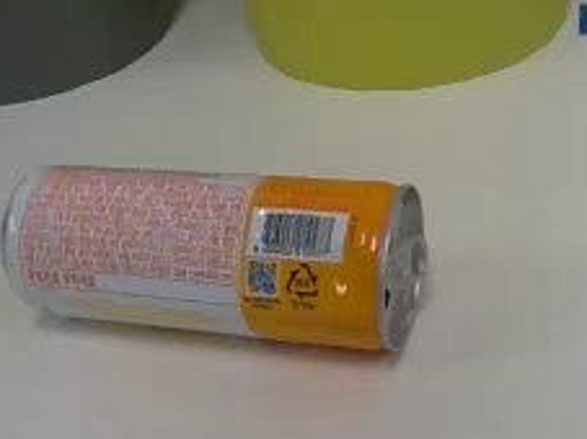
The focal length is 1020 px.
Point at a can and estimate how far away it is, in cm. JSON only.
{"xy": [301, 262], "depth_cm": 30.3}
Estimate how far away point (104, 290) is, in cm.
33.0
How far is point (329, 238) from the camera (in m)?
0.300
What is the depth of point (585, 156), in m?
0.406
